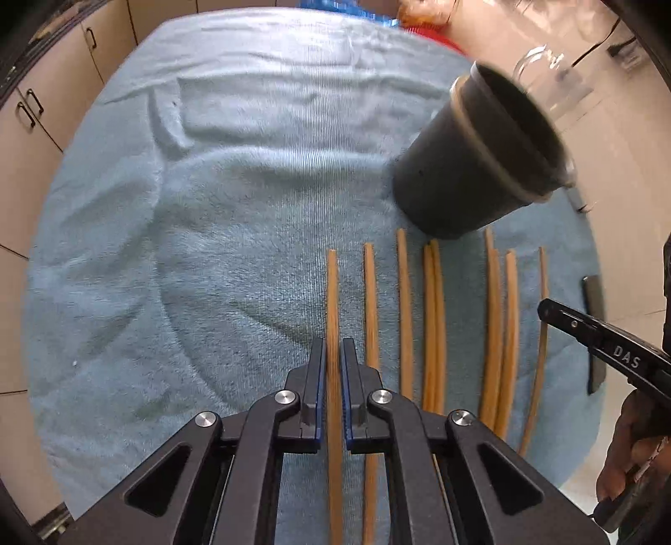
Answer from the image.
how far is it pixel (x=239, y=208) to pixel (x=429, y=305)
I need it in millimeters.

124 millimeters

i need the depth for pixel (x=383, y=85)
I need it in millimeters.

194 millimeters

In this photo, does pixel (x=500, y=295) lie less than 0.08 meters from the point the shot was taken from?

no

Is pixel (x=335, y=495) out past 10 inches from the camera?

no

